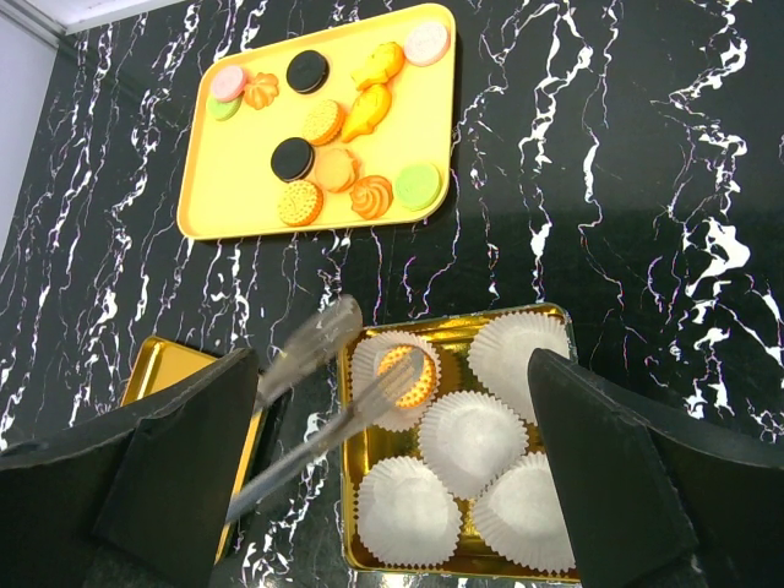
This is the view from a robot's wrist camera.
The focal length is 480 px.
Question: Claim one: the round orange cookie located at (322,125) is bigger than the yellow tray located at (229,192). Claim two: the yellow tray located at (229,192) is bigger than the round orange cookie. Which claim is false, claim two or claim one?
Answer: claim one

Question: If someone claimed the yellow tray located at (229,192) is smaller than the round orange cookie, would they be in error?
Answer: yes

